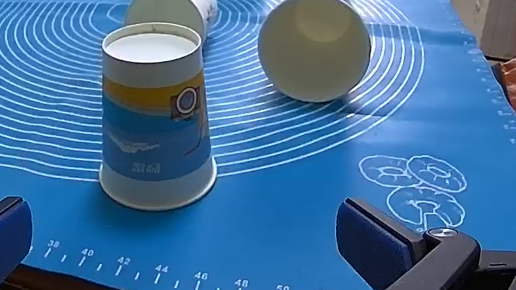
- Not the length, the width: how wide is the blue cup?
- roughly 54 mm
- How much does the blue cup measure along its longest side?
- roughly 101 mm
- depth of the blue cup
- roughly 250 mm
